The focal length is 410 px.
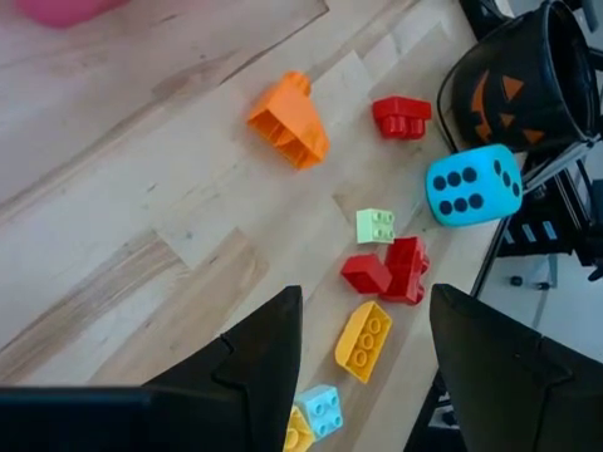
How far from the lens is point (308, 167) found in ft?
1.15

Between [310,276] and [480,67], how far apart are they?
34.1 cm

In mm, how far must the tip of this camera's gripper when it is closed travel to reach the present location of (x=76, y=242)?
204

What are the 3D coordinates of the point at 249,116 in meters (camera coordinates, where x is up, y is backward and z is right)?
(0.087, -0.329, -0.041)

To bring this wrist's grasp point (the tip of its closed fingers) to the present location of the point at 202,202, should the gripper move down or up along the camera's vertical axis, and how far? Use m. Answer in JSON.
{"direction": "up", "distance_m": 0.037}

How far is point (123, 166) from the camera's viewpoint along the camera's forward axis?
269mm

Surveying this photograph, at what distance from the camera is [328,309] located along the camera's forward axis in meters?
0.35

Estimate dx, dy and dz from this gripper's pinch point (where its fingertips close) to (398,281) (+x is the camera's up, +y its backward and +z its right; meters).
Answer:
(-0.034, -0.277, 0.075)

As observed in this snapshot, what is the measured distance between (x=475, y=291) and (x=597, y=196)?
214.9cm

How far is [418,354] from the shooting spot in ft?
1.38

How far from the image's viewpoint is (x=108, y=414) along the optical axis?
0.04m

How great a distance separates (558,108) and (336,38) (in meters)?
0.25

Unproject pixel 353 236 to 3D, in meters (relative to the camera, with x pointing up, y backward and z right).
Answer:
(-0.010, -0.385, 0.050)

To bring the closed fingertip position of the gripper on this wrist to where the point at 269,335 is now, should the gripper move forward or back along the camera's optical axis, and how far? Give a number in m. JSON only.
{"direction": "back", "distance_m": 0.032}

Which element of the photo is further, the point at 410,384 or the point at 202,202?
the point at 410,384

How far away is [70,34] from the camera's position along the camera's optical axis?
261 millimetres

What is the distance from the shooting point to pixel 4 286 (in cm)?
22.4

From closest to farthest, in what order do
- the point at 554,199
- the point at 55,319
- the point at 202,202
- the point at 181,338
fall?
1. the point at 55,319
2. the point at 181,338
3. the point at 202,202
4. the point at 554,199

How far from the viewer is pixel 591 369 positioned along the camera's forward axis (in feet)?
0.19

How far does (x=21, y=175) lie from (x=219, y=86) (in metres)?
0.15

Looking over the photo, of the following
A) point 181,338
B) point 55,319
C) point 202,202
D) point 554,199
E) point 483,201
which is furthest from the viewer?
point 554,199

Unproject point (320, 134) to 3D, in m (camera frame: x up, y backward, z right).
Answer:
(0.075, -0.335, 0.016)

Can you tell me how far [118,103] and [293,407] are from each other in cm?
24.2

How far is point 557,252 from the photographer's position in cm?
76.2

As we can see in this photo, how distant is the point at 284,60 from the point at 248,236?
0.16 metres

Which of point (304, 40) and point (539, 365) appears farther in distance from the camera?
point (304, 40)

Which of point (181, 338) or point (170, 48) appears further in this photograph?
point (170, 48)
